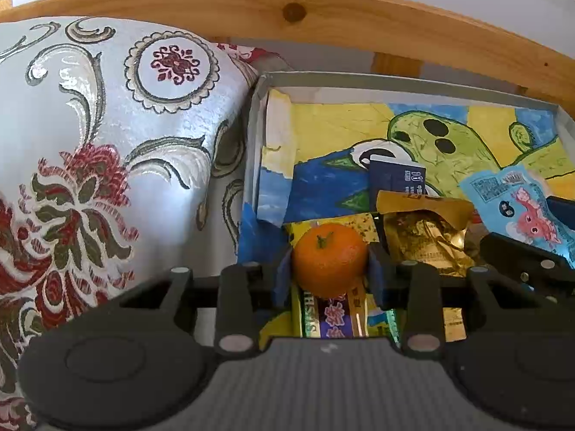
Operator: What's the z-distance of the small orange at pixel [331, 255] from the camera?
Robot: about 13 centimeters
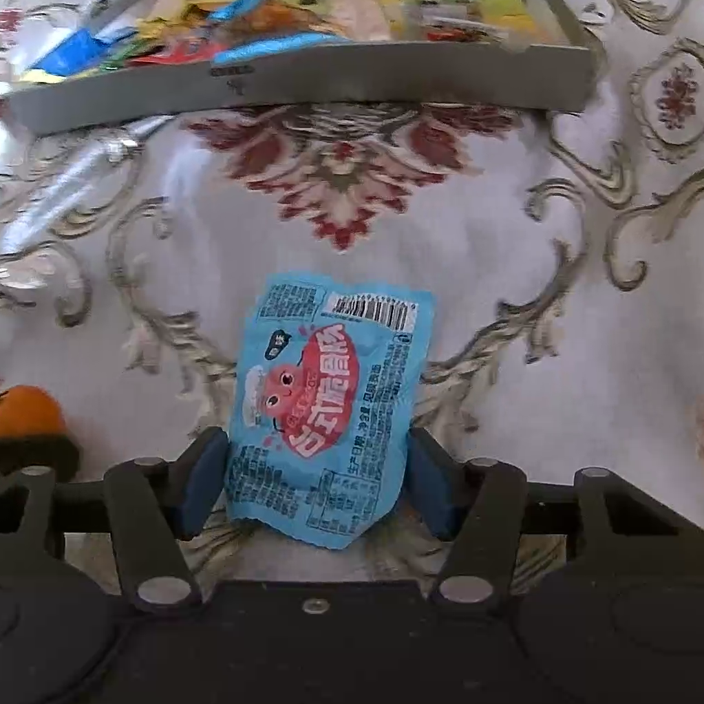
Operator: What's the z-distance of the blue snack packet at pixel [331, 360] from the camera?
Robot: about 15 centimeters
